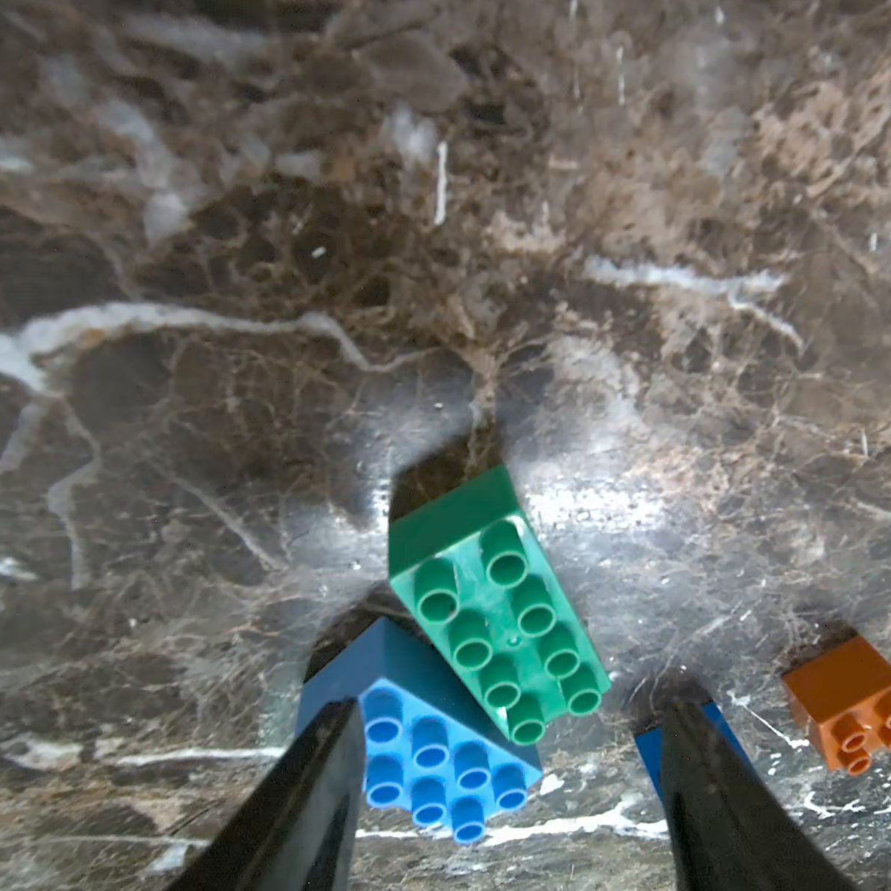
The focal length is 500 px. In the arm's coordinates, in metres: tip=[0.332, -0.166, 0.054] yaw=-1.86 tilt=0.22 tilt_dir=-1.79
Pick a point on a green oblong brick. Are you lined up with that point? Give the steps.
Green oblong brick: pixel (497, 618)
Where the gripper would land: (489, 645)
Error right in the picture ~ 0.003 m
Error up in the picture ~ 0.005 m
Picture right, in the arm's axes = (cos(yaw), sin(yaw)) = (cos(-1.86), sin(-1.86)) = (-0.285, -0.958)
Picture up, in the arm's axes = (-sin(yaw), cos(yaw)) = (0.958, -0.285)
Move = error right * picture right + error up * picture up = 0.003 * (-0.285, -0.958) + 0.005 * (0.958, -0.285) = (0.004, -0.004) m
Goal = tip + move = (0.332, -0.166) + (0.004, -0.004) = (0.336, -0.170) m
Length of the move = sqrt(0.004**2 + (-0.004)**2) = 0.006 m
Lined up (within 0.02 m)? 0.006 < 0.02, so yes
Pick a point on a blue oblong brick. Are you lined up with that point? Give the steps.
Blue oblong brick: pixel (441, 762)
Where the gripper would land: (489, 645)
Error right in the picture ~ -0.013 m
Error up in the picture ~ -0.035 m
Picture right, in the arm's axes = (cos(yaw), sin(yaw)) = (cos(-1.86), sin(-1.86)) = (-0.285, -0.958)
Picture up, in the arm's axes = (-sin(yaw), cos(yaw)) = (0.958, -0.285)
Move = error right * picture right + error up * picture up = -0.013 * (-0.285, -0.958) + (-0.035) * (0.958, -0.285) = (-0.030, 0.022) m
Goal = tip + move = (0.332, -0.166) + (-0.030, 0.022) = (0.302, -0.144) m
Length of the move = sqrt((-0.030)**2 + 0.022**2) = 0.037 m
Lined up (within 0.02 m)? 0.037 >= 0.02, so no
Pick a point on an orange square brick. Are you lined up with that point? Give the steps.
Orange square brick: pixel (849, 703)
Where the gripper would land: (489, 645)
Error right in the picture ~ 0.123 m
Error up in the picture ~ -0.058 m
Picture right, in the arm's axes = (cos(yaw), sin(yaw)) = (cos(-1.86), sin(-1.86)) = (-0.285, -0.958)
Picture up, in the arm's axes = (-sin(yaw), cos(yaw)) = (0.958, -0.285)
Move = error right * picture right + error up * picture up = 0.123 * (-0.285, -0.958) + (-0.058) * (0.958, -0.285) = (-0.091, -0.101) m
Goal = tip + move = (0.332, -0.166) + (-0.091, -0.101) = (0.241, -0.267) m
Length of the move = sqrt((-0.091)**2 + (-0.101)**2) = 0.136 m
Lined up (within 0.02 m)? 0.136 >= 0.02, so no
